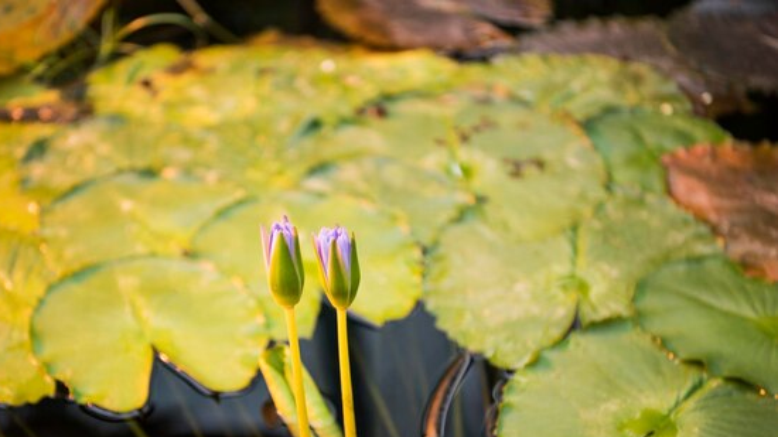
What's the length of the vector from the yellow-green lily pad at column 144, row 324 to the long green stem at column 306, row 424 (millimetres)? Format: JSON
Answer:
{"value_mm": 243}
What's the length of the vector from the lotus bud at column 283, row 263 to the point at column 166, row 197 (millimetres)? Format: JSON
Answer:
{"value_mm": 439}
What's the length of the vector from the point at column 221, row 275 to the point at column 705, row 132 (millimetres)? Format: JSON
Answer:
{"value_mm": 511}
Verify: the long green stem at column 306, row 424 has smaller depth from the camera than the yellow-green lily pad at column 144, row 324. Format: JSON
Answer:
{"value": true}
What's the distance to the lotus bud at column 283, row 263 from the camera position (millimetres)? Format: JSON
Answer:
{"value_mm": 832}
Camera distance of the point at column 176, row 417 (millimetres)? Format: JSON
Answer:
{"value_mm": 1067}
The point at column 221, row 275 and the point at column 705, row 132: which one is nearer to the camera? Format: JSON
Answer:
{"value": "point at column 221, row 275"}
What is the distance between the camera and the point at column 166, row 197 (millimetres)? Format: JSON
Answer:
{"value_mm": 1247}
